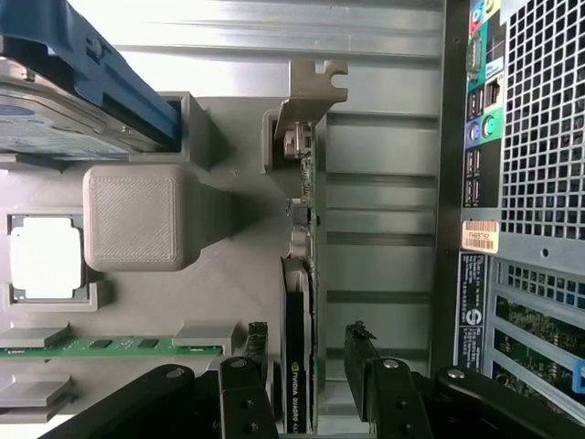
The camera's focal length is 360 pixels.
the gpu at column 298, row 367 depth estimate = 0.163 m
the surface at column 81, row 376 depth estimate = 0.236 m
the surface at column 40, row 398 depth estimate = 0.216 m
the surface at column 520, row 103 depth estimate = 0.177 m
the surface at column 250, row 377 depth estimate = 0.096 m
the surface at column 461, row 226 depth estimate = 0.227 m
